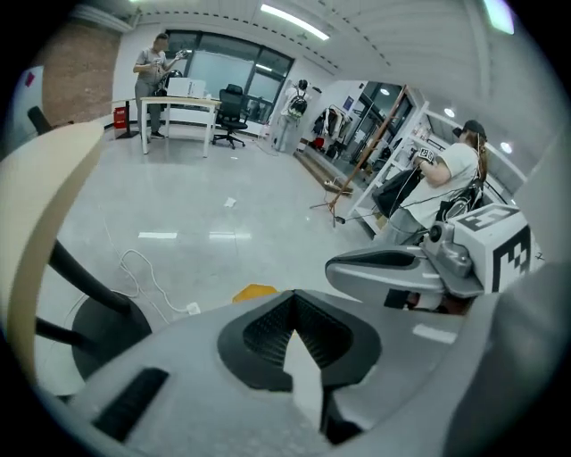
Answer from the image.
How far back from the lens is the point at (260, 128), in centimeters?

328.3 centimeters

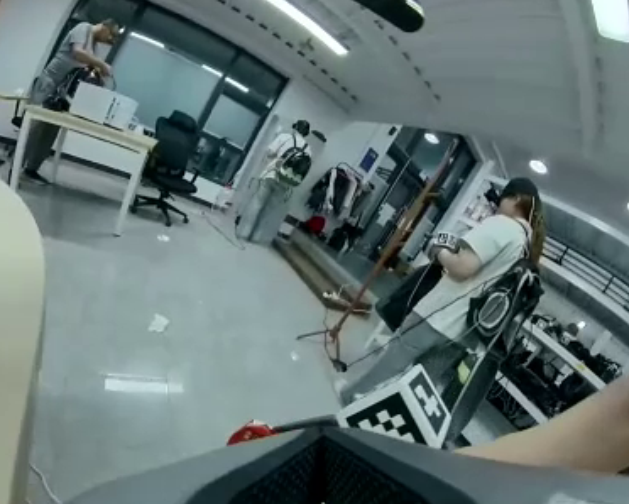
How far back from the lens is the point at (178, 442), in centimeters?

66.0 centimeters

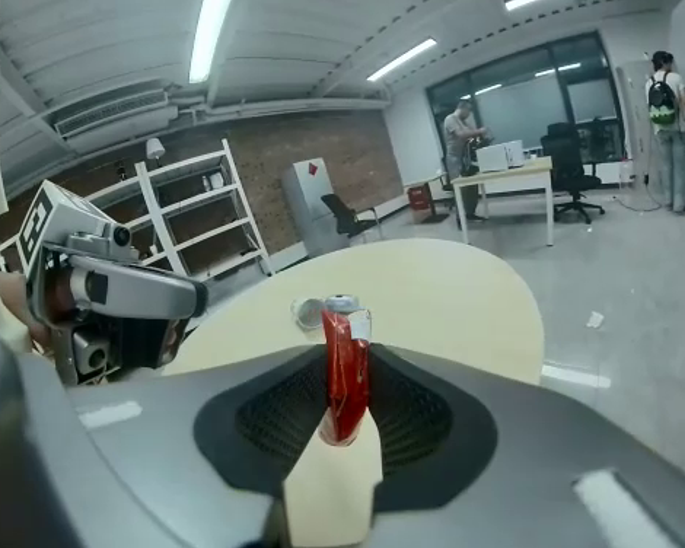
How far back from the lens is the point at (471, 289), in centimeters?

44.5 centimeters

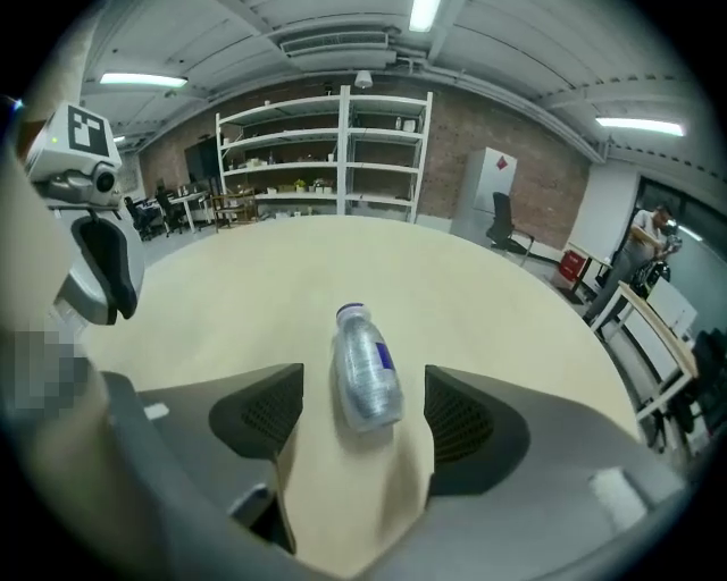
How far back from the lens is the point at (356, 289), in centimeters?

24.5 centimeters

